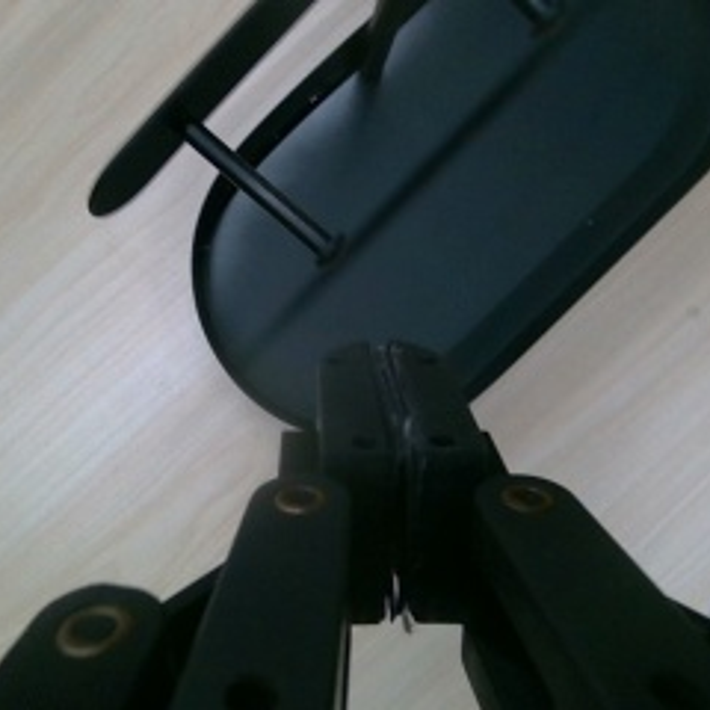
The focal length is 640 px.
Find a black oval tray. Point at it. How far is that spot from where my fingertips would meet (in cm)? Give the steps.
Where the fingertips would meet: at (371, 398), depth ≈ 11.4 cm
Black oval tray: at (516, 190), depth ≈ 30.8 cm
Forward = object depth - fingertip depth = 30.8 - 11.4 = 19.4 cm
Right of the fingertips ≈ 8.6 cm
Down from the fingertips ≈ -8.7 cm
Total distance = √(forward² + right² + down²) = √(19.4² + 8.6² + (-8.7)²) = 22.9 cm
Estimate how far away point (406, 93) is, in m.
0.305
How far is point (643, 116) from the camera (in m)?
0.307
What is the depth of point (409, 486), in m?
0.081
